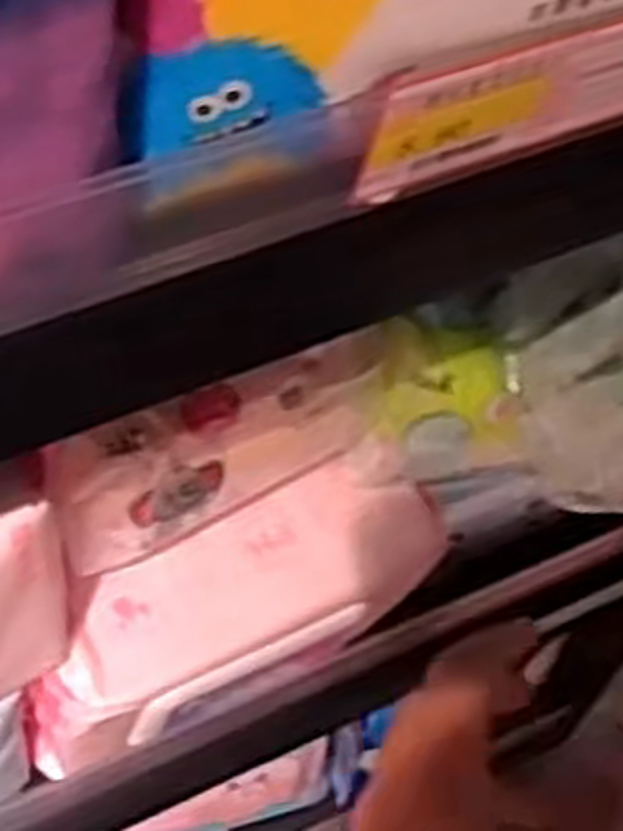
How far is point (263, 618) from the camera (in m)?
0.493
